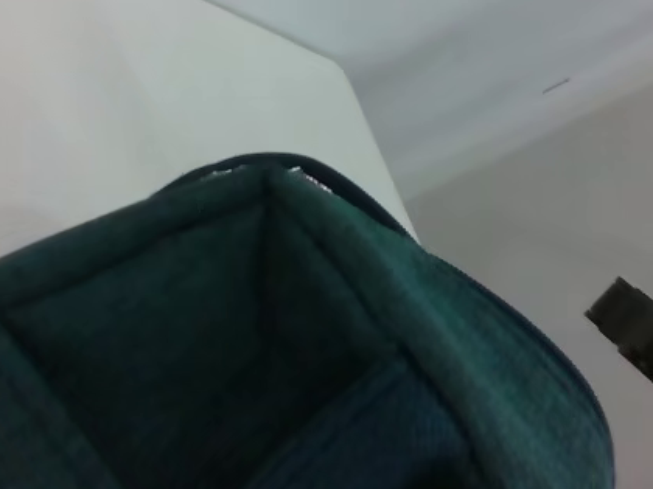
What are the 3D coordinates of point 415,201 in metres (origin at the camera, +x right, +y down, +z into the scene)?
(0.149, -0.073, 1.580)

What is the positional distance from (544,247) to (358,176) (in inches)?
29.69

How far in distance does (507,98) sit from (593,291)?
0.418 metres

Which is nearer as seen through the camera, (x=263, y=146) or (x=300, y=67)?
(x=263, y=146)

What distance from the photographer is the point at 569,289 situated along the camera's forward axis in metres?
1.514

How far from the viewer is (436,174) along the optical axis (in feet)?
4.904

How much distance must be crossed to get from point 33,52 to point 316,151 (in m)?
0.340

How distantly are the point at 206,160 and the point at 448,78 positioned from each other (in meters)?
0.539

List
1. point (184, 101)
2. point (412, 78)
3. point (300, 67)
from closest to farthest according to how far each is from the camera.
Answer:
1. point (184, 101)
2. point (300, 67)
3. point (412, 78)

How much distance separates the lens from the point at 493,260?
154.6 centimetres

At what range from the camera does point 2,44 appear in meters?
0.439

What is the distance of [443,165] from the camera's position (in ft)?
4.781

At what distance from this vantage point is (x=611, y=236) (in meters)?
1.484

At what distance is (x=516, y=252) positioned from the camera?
153.3cm

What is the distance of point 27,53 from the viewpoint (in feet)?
1.490

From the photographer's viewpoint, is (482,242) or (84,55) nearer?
(84,55)

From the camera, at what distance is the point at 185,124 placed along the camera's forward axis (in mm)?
577

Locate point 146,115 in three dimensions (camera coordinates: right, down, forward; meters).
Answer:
(-0.103, -0.074, 0.536)

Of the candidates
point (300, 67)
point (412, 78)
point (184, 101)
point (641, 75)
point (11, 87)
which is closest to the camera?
point (11, 87)

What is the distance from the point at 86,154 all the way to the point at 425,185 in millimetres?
1116

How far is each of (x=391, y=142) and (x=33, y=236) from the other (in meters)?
0.877

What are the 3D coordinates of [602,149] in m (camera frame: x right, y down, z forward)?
(0.421, -0.146, 1.471)

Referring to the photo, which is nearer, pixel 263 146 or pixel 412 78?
pixel 263 146
